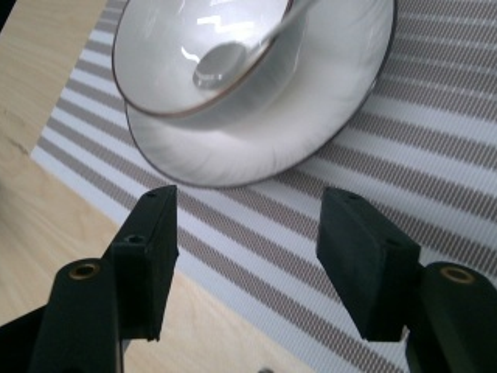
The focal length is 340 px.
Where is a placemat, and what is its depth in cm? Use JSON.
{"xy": [437, 151], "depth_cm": 17.0}
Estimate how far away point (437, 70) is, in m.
0.179
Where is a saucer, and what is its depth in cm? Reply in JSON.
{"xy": [235, 154], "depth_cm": 21.8}
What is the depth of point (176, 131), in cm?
24.1
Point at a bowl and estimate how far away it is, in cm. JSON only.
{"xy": [168, 33], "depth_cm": 21.3}
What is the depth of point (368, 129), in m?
0.190
